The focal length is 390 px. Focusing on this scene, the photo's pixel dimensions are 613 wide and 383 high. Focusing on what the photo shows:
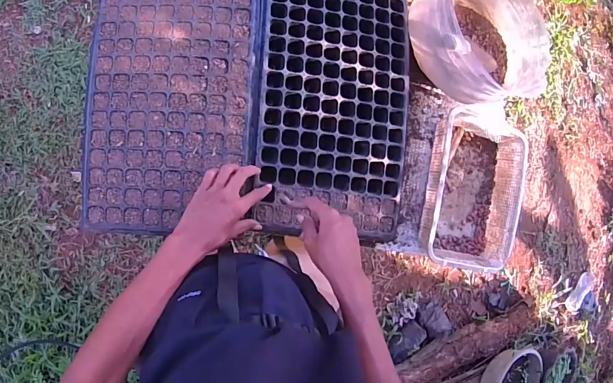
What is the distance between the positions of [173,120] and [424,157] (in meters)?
0.474

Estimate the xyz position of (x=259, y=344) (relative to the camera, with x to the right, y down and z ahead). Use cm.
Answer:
(-3.9, 13.8, 32.6)

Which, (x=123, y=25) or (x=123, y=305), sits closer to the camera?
(x=123, y=305)

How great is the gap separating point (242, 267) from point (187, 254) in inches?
2.96

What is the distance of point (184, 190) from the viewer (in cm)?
59.2

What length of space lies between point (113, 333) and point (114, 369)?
4.1cm

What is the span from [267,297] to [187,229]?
6.31 inches

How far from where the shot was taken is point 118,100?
556 mm

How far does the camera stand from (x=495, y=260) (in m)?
0.743

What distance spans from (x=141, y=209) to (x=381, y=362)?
1.398 feet

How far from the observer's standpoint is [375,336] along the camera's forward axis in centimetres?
44.7

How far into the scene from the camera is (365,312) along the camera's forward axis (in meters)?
0.459

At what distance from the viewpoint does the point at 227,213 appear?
1.731ft

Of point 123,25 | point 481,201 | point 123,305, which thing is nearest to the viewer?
point 123,305

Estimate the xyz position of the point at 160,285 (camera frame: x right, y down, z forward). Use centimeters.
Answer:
(-17.7, 11.5, 43.7)

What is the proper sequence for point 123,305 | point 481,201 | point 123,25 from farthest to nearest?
point 481,201
point 123,25
point 123,305

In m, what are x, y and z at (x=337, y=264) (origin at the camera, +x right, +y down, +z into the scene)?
(0.041, 0.091, 0.482)

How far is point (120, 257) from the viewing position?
1285 mm

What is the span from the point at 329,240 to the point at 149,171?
30.4cm

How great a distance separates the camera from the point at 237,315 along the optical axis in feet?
1.283

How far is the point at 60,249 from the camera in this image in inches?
48.40

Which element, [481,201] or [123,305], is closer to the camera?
[123,305]
